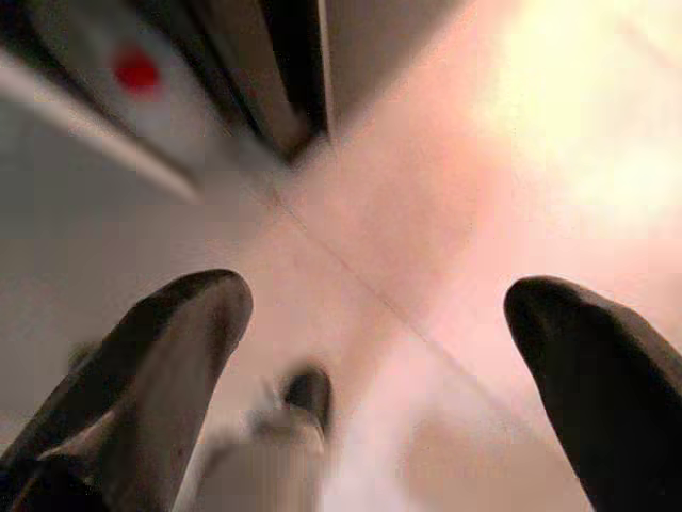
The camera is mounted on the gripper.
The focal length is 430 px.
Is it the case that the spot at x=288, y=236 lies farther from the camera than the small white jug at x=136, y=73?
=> Yes.
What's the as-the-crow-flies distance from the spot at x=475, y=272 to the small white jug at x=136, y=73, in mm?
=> Approximately 480 millimeters.
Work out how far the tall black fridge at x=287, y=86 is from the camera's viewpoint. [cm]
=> Approximately 40.4 centimeters.
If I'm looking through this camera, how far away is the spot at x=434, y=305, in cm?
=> Approximately 61.2 centimeters.
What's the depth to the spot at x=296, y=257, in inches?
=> Approximately 24.6 inches.
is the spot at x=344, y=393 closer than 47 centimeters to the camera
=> No.
